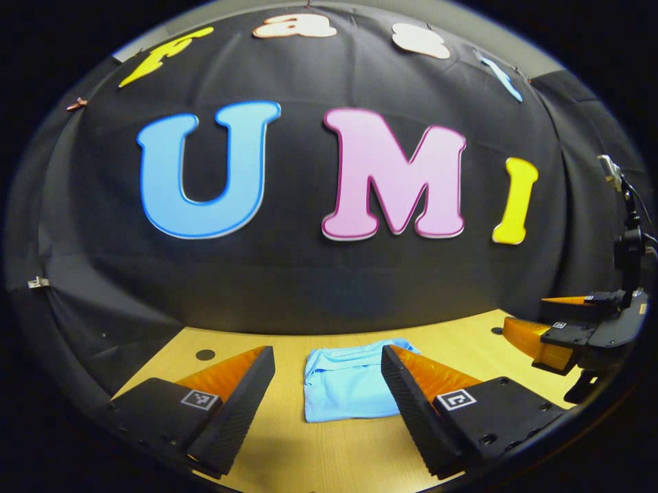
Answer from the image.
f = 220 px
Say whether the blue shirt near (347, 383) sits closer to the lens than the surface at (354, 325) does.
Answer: yes
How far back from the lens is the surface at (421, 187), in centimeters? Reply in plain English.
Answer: From where the picture was taken, the surface at (421, 187) is about 42.6 centimeters away.
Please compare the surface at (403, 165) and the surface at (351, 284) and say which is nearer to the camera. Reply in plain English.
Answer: When the surface at (403, 165) and the surface at (351, 284) are compared by distance to the camera, the closer is the surface at (403, 165).
